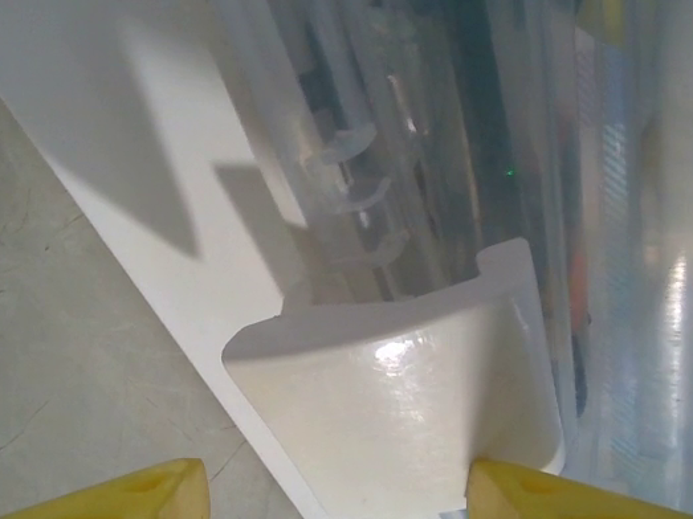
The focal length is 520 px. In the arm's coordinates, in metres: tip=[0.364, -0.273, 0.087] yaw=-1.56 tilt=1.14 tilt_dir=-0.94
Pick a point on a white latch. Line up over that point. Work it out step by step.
White latch: pixel (395, 408)
Where the gripper would land: (338, 487)
Gap right in the image ≈ -0.004 m
Gap up in the image ≈ 0.015 m
Image right, in the arm's axes = (cos(yaw), sin(yaw)) = (cos(-1.56), sin(-1.56)) = (0.011, -1.000)
Image up, in the arm's axes = (-sin(yaw), cos(yaw)) = (1.000, 0.011)
Move = gap right * image right + gap up * image up = -0.004 * (0.011, -1.000) + 0.015 * (1.000, 0.011) = (0.015, 0.004) m
Goal = tip + move = (0.364, -0.273) + (0.015, 0.004) = (0.379, -0.269) m
Distance to move = sqrt(0.015^2 + 0.004^2) = 0.016 m
Already lined up (within 0.02 m)? 0.016 < 0.02, so yes
